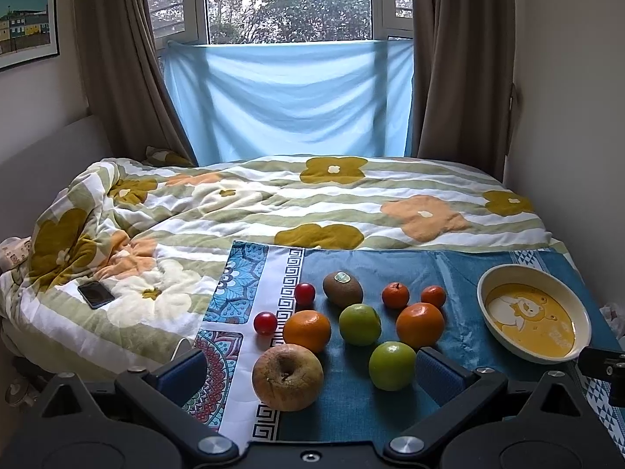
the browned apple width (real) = 2.9 inches
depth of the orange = 15.0 inches
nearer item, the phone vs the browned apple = the browned apple
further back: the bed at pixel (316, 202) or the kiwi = the bed
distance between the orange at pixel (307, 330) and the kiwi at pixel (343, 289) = 3.6 inches
